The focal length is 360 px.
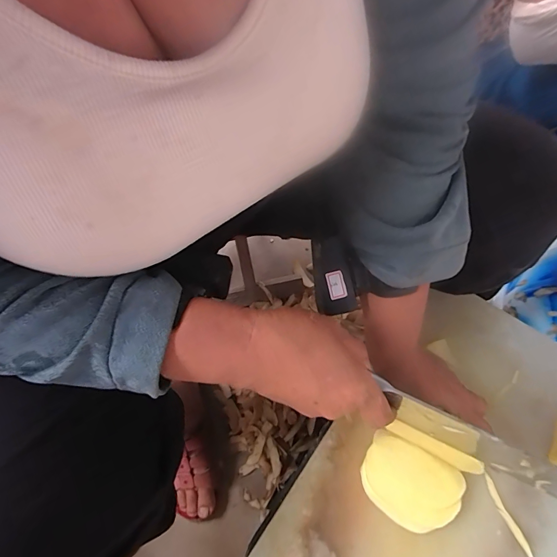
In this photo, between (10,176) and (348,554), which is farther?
(348,554)

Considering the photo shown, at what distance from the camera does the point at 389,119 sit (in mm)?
258

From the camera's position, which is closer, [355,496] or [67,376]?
[67,376]

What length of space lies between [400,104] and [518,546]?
1.372 ft

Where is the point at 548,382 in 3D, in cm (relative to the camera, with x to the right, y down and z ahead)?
(29.8, 11.5, 39.4)

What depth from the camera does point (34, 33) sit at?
13.3 centimetres

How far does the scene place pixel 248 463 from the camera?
2.000ft

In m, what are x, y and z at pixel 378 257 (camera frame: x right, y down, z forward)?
(0.081, -0.016, 0.292)

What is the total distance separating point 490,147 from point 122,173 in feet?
0.97

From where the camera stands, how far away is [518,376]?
0.40 meters

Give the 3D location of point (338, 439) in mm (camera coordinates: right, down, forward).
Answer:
(65, 171, 383)

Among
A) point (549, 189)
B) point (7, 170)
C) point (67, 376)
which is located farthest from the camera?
point (549, 189)

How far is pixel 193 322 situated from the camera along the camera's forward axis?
232 millimetres

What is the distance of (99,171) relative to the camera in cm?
16.0

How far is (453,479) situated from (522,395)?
0.12 metres

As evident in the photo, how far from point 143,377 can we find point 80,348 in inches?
1.60

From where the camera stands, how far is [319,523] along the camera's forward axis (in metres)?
0.35

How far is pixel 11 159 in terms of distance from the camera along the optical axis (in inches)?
6.01

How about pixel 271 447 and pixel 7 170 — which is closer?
pixel 7 170

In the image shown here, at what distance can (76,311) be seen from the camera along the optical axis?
0.22 m

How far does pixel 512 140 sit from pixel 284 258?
19.76 inches

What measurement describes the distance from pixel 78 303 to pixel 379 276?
21.9cm

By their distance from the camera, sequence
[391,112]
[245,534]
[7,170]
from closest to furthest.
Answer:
[7,170] → [391,112] → [245,534]
